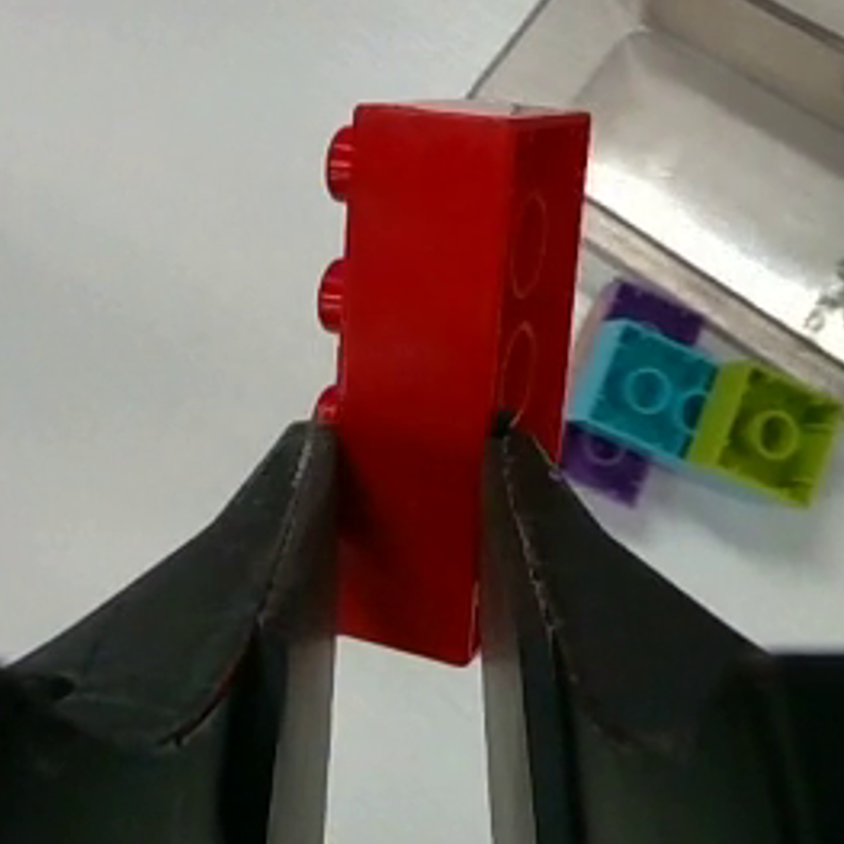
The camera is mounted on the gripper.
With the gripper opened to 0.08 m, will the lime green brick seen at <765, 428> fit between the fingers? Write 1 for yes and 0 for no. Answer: 1
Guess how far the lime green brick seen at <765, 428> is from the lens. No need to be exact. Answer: 0.36 m
